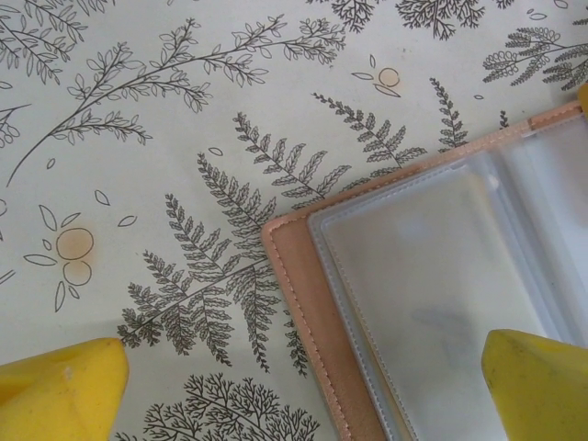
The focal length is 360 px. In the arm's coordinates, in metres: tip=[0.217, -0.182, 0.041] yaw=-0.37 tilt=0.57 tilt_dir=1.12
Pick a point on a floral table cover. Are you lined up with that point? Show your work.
Floral table cover: at (168, 124)
Where the gripper would land: (299, 332)
Error right in the picture ≈ -0.045 m
Error up in the picture ≈ 0.073 m
Picture right, in the arm's axes = (cos(yaw), sin(yaw)) = (cos(-0.37), sin(-0.37)) = (0.932, -0.362)
Picture up, in the arm's axes = (-sin(yaw), cos(yaw)) = (0.362, 0.932)
Move = error right · picture right + error up · picture up = -0.045 · (0.932, -0.362) + 0.073 · (0.362, 0.932) = (-0.016, 0.084) m
Goal = tip + move = (0.217, -0.182) + (-0.016, 0.084) = (0.201, -0.098) m
Length of the move = √((-0.016)² + 0.084²) = 0.086 m
Lined up (within 0.02 m)? 0.086 ≥ 0.02, so no
